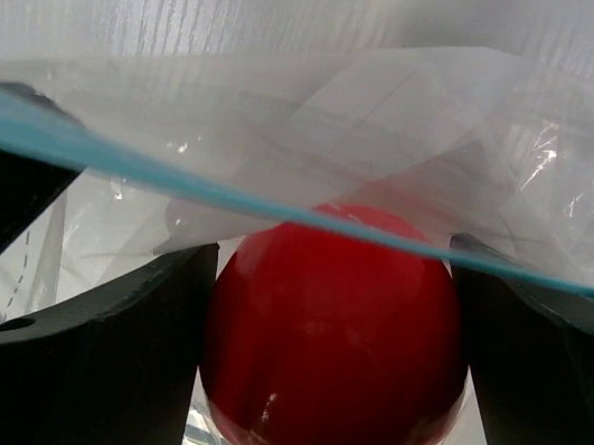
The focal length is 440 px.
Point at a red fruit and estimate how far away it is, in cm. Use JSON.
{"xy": [335, 330], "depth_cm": 10.0}
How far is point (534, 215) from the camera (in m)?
0.159
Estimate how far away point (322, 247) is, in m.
0.113
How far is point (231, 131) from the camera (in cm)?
16.7
